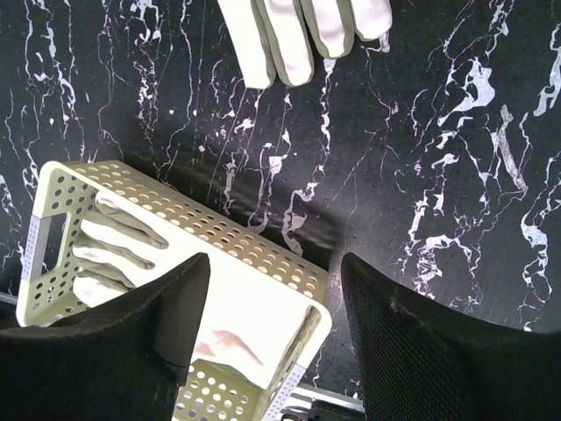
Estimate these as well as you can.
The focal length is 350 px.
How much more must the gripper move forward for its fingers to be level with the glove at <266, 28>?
About 0.238 m.
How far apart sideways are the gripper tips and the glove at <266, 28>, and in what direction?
For the glove at <266, 28>: 0.011 m to the left.
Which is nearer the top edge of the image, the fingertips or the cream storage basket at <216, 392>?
The fingertips are nearer the top of the image than the cream storage basket at <216, 392>.
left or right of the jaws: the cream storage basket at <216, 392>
Confirmed: left.
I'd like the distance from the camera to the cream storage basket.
The cream storage basket sits about 0.398 m away.
